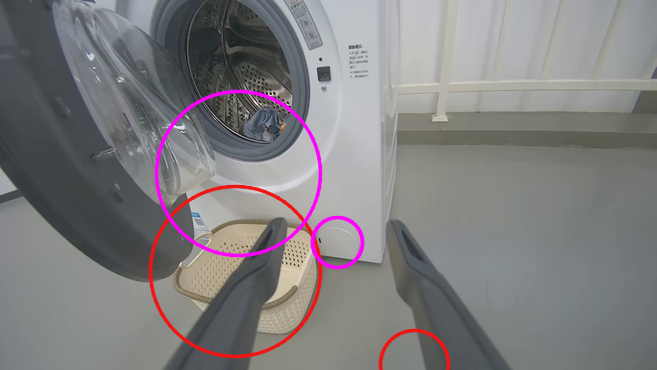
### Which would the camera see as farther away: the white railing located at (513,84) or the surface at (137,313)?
The white railing located at (513,84)

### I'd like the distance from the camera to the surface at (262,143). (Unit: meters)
About 0.598 m

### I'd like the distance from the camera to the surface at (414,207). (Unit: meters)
About 0.795 m

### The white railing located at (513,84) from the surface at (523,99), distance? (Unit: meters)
About 0.140 m

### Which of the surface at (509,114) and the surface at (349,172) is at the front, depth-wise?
The surface at (349,172)

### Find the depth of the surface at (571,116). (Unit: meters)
About 1.094 m

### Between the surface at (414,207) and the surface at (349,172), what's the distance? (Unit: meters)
About 0.402 m

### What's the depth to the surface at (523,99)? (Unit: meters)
About 1.148 m

